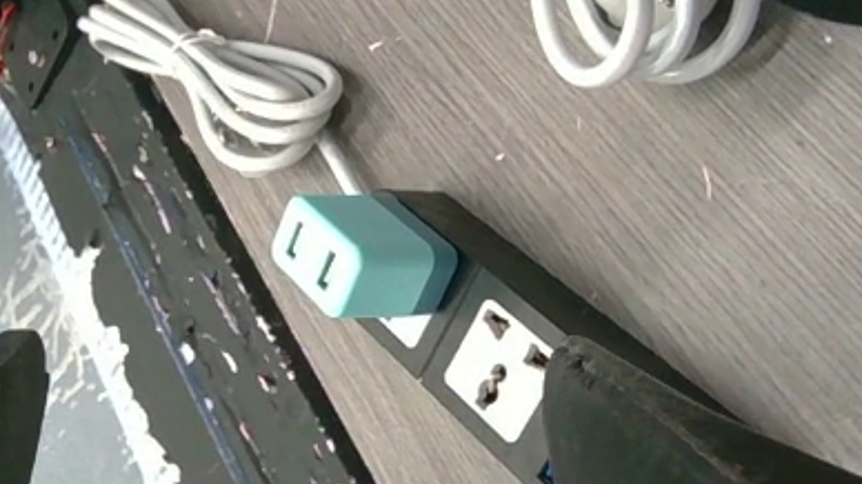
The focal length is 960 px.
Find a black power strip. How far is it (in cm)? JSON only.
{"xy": [472, 349], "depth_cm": 31.0}
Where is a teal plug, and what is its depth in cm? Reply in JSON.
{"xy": [367, 260], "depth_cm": 28.6}
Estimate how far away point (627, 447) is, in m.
0.11
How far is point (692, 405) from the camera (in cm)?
11.0
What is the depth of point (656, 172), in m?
0.30
